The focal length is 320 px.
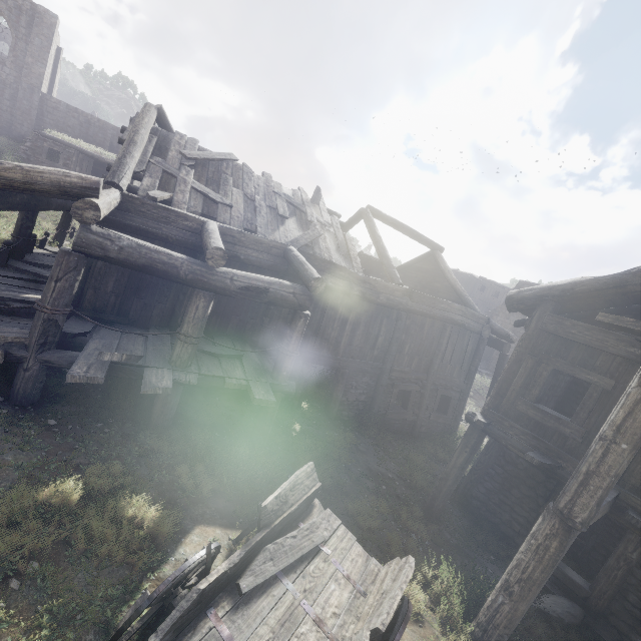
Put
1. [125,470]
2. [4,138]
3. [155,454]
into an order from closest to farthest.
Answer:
[125,470] → [155,454] → [4,138]

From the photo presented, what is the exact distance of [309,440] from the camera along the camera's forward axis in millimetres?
8562

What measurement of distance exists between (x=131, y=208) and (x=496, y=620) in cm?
1042

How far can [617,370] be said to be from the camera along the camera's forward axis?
631 centimetres

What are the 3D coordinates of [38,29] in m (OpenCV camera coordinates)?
(-22.93, -23.66, 26.06)

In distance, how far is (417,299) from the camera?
11.8m

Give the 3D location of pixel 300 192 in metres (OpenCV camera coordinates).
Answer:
(-0.79, -5.14, 12.89)

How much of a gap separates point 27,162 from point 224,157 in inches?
833

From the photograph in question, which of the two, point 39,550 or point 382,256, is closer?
point 39,550

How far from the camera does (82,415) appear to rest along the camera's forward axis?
598 cm

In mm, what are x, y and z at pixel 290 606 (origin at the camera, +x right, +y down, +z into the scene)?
(-340, 3290, 3688)

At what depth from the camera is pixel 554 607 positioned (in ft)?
23.0

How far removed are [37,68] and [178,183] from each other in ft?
103

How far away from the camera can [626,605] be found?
707cm

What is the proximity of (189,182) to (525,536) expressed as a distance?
13.6 metres

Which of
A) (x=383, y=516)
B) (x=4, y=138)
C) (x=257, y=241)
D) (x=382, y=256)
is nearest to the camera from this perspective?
(x=383, y=516)

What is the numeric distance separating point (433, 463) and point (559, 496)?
273 inches

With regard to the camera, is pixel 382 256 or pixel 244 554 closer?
pixel 244 554

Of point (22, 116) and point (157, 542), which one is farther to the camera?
point (22, 116)

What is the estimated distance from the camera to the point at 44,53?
26656 mm

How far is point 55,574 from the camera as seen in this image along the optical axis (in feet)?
11.2

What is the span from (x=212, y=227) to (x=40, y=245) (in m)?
10.1

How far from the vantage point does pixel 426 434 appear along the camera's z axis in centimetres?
1378
